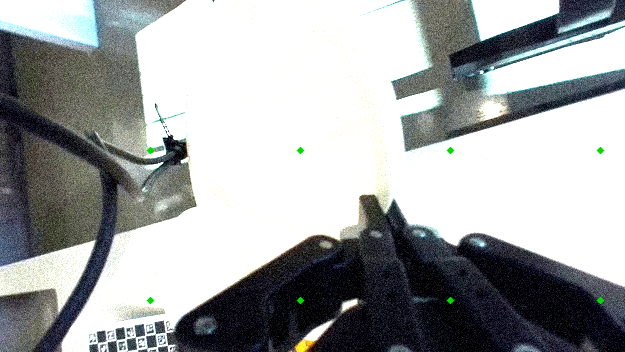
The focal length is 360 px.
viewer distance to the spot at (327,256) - 11.5 centimetres
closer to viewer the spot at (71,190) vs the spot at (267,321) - the spot at (267,321)
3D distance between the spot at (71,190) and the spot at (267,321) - 242.0 centimetres
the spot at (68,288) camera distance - 78.3 centimetres
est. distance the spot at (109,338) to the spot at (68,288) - 25.0 centimetres
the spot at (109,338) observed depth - 61.9 centimetres
